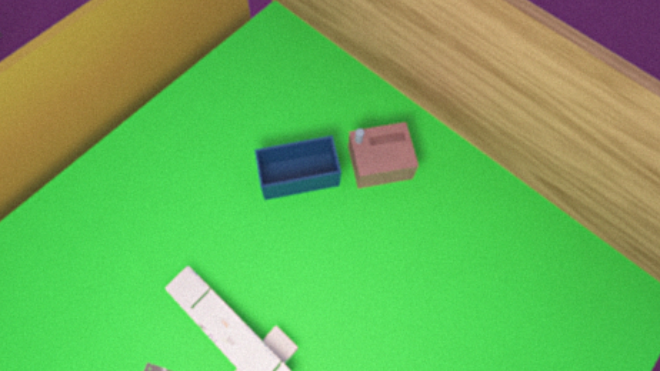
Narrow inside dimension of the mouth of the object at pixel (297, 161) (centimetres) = 6.1
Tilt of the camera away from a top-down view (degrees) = 21
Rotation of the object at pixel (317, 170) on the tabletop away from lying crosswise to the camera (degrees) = 12
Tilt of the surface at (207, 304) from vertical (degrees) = 78
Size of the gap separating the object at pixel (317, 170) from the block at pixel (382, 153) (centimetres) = 2.9
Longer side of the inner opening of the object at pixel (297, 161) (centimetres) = 12.3
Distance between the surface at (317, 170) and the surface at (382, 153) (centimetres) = 11.9
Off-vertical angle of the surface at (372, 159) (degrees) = 90
